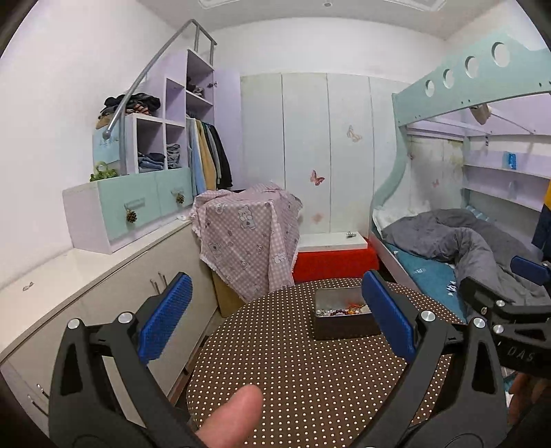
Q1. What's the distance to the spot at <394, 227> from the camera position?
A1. 146 centimetres

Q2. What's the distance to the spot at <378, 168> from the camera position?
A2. 169 centimetres

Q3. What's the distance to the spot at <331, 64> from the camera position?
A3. 152 centimetres

